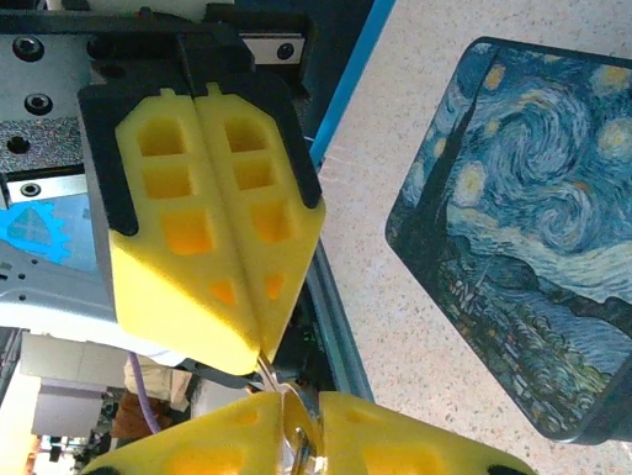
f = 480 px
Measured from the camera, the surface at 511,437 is 0.28 metres away.
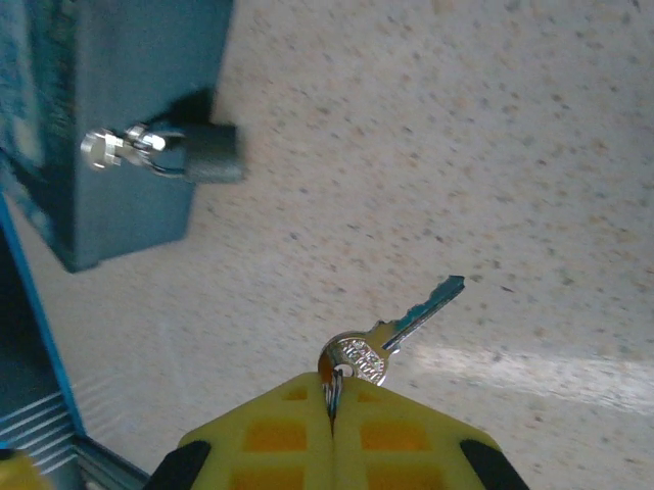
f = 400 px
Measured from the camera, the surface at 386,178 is 0.17 metres away.
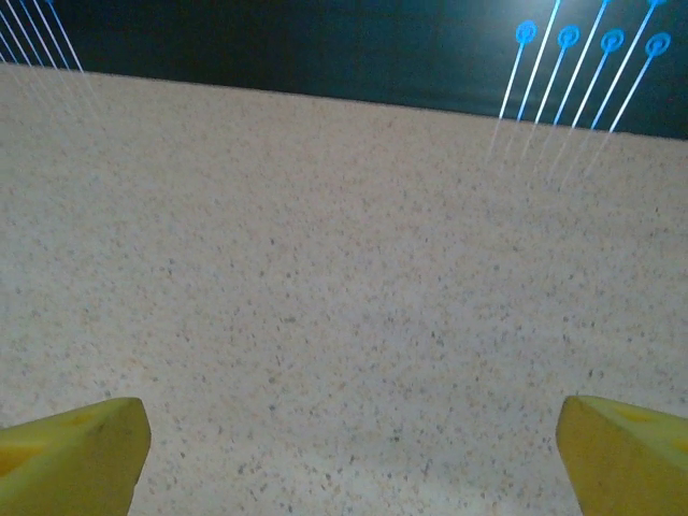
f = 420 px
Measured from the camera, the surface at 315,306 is 0.30 metres away.
